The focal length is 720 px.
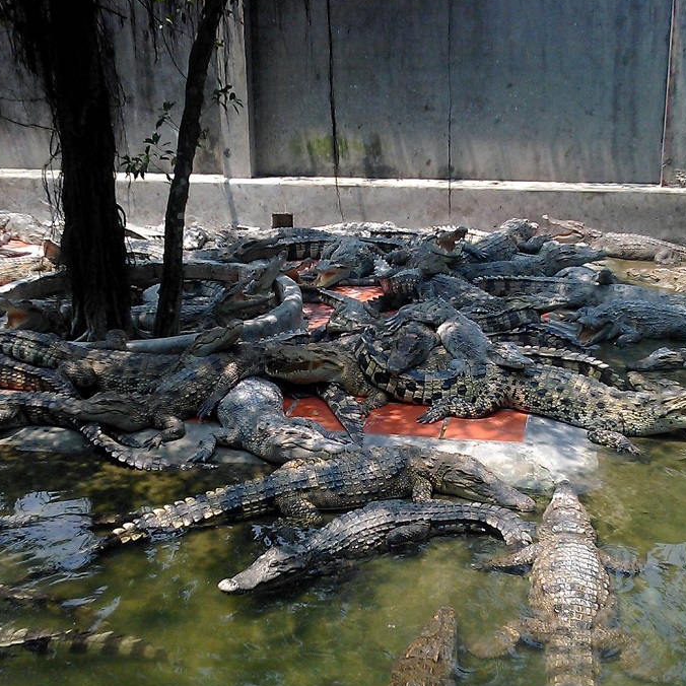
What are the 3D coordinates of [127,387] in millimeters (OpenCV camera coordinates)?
(-1716, 351, 5687)

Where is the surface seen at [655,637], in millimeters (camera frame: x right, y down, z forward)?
(1401, 1324, 3216)

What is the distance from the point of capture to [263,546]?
12.9ft

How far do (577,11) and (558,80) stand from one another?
97 centimetres

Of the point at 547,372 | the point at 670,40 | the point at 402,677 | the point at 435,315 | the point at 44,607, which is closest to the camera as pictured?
the point at 402,677

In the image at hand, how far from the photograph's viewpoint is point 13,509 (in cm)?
433

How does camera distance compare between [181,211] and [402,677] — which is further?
[181,211]

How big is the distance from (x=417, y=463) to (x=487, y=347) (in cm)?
180

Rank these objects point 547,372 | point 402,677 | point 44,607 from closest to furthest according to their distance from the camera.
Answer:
point 402,677, point 44,607, point 547,372

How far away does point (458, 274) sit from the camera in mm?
8764

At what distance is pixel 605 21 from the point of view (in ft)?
34.6

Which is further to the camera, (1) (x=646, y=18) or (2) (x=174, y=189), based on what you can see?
(1) (x=646, y=18)

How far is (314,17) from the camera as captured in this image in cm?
1180

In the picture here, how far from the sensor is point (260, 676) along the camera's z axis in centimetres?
308

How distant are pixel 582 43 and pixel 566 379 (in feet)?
24.1

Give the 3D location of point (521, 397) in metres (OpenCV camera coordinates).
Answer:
(1.37, 0.42, 5.53)

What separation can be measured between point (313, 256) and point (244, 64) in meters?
3.80

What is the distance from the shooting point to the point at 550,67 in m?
10.9

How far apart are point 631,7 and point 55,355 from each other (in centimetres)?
932

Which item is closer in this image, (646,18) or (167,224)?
(167,224)

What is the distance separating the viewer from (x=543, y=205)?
11.1 metres

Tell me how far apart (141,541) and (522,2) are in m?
10.0

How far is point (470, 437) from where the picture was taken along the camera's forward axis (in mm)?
5137
